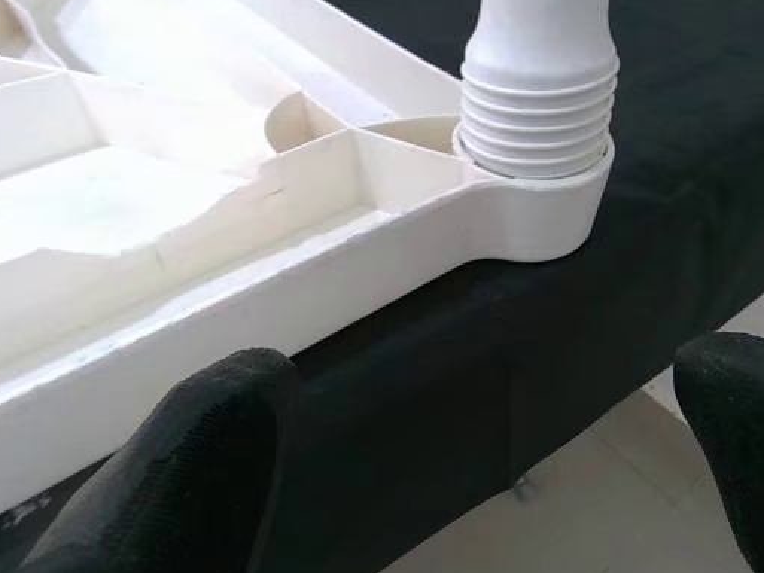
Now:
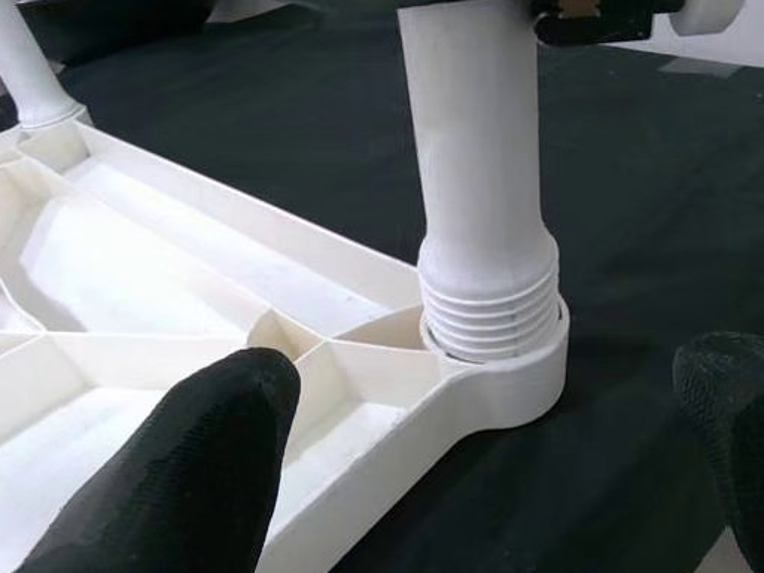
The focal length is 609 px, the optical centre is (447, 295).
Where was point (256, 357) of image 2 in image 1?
on the gripper
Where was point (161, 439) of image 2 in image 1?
on the gripper
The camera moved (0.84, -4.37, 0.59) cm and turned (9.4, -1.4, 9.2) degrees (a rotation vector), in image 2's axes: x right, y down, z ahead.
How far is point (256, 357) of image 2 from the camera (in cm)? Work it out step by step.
In image 1: it moves with the camera, so can't triangulate
Depth ≈ 9.3 cm
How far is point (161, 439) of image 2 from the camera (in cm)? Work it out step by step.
In image 1: it moves with the camera, so can't triangulate
Depth ≈ 6.9 cm
